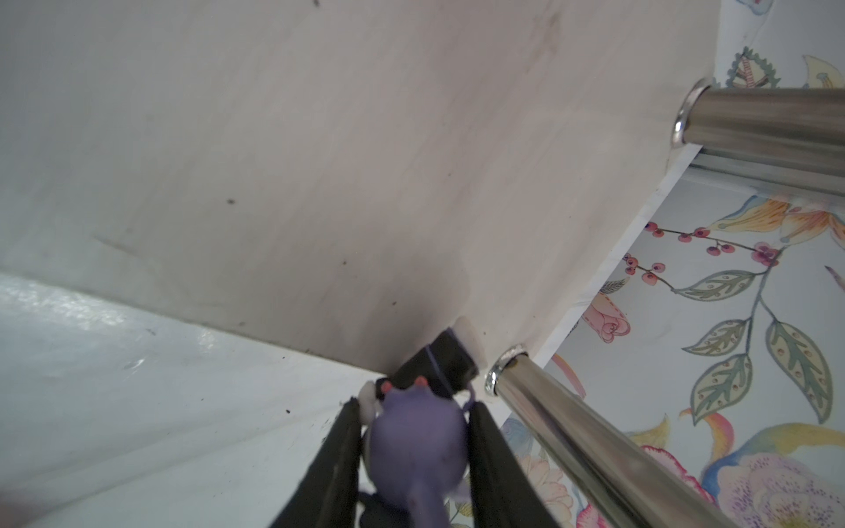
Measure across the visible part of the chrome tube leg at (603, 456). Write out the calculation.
Physical size ≈ 2.7 cm
Edge pixels: (579, 487), (622, 434)
Apparent size = √((622 − 579)² + (487 − 434)²) = 68 px
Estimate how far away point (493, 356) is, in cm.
14.4
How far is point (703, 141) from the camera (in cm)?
14.9
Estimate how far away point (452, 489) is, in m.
0.076
